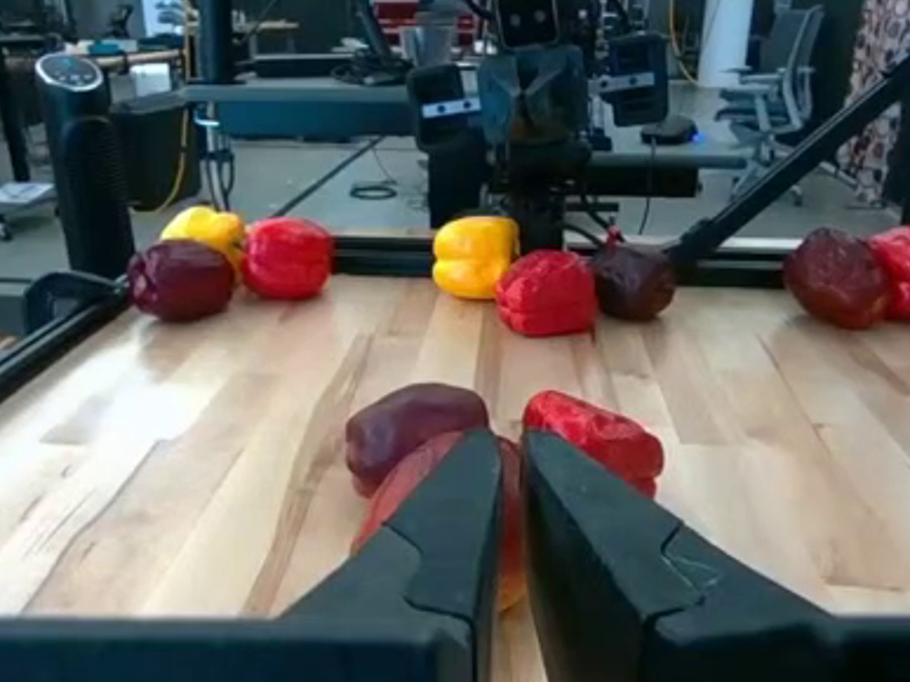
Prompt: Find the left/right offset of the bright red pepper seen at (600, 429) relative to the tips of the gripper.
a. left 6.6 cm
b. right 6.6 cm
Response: b. right 6.6 cm

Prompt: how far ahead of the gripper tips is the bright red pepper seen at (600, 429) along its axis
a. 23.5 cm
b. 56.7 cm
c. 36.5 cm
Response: a. 23.5 cm

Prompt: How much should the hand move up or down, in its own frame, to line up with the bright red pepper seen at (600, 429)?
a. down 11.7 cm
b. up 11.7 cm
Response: a. down 11.7 cm

